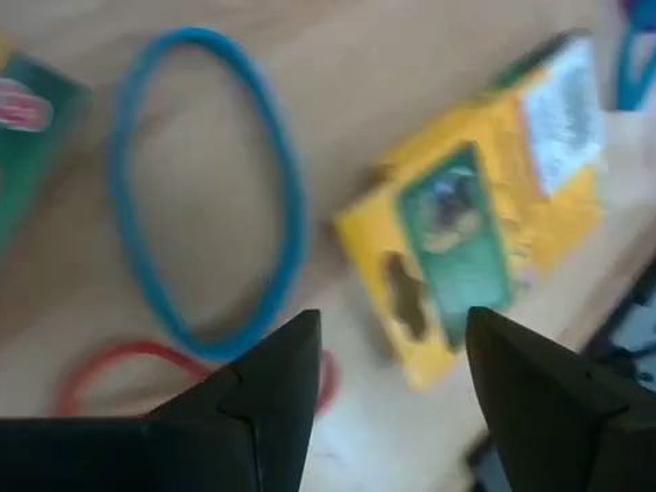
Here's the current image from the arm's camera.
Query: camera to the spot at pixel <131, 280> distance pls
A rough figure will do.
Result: The camera is 10 centimeters from the spot at pixel <131, 280>.
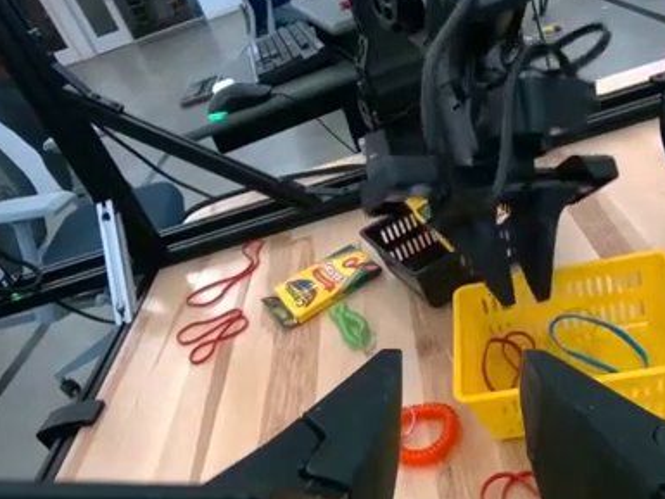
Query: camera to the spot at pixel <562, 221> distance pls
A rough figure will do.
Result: The camera is 53 centimeters from the spot at pixel <562, 221>.
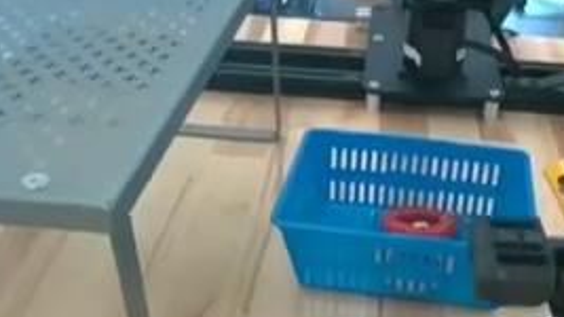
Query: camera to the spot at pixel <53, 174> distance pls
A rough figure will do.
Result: The camera is 26 centimeters from the spot at pixel <53, 174>.
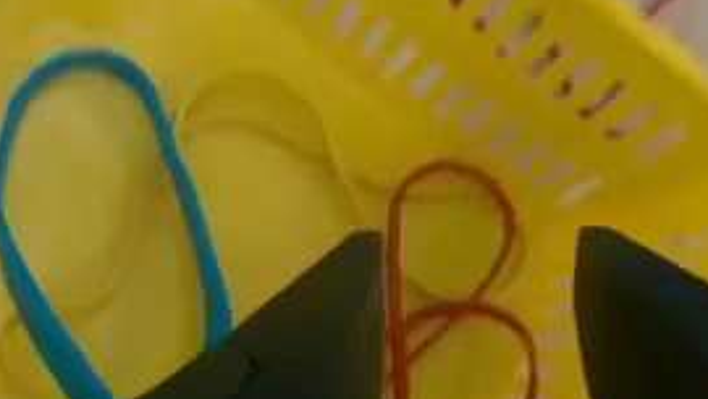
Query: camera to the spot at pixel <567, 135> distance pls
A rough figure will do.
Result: The camera is 17 centimeters from the spot at pixel <567, 135>.
